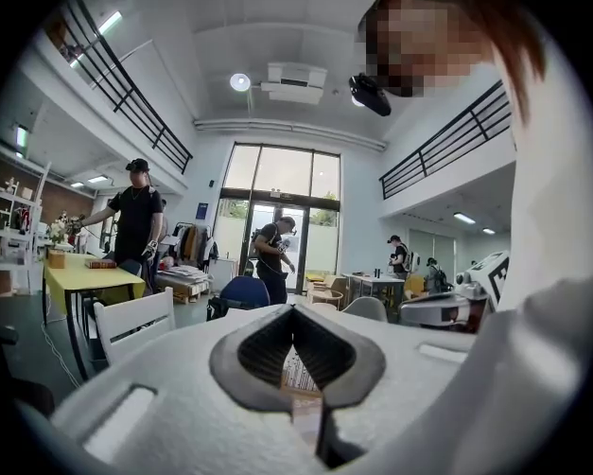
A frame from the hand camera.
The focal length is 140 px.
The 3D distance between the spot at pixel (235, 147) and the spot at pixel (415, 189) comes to 5.38 m.
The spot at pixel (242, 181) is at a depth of 3.98 m.
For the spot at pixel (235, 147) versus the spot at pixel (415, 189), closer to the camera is the spot at pixel (415, 189).
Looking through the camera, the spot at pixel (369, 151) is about 4.17 m away.
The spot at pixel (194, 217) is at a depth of 3.36 m.
